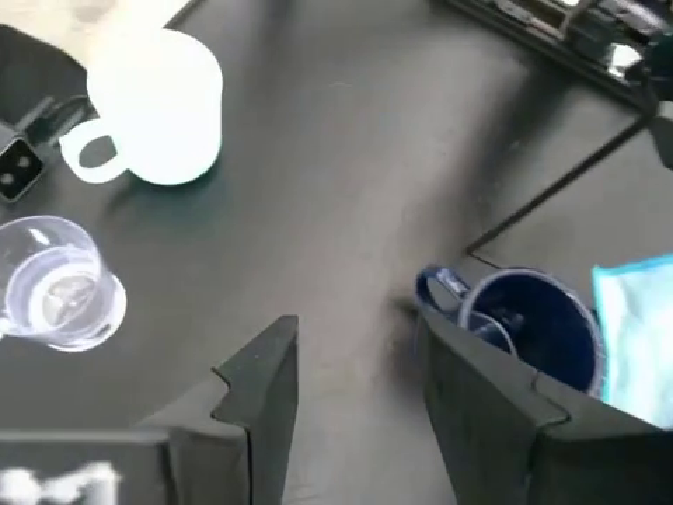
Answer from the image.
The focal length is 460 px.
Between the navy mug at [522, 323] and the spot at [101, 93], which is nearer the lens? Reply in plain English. The spot at [101, 93] is nearer.
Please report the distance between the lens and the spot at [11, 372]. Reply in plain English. I'd say 12.0 in.
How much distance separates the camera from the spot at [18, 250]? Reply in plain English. The depth is 10.7 in.
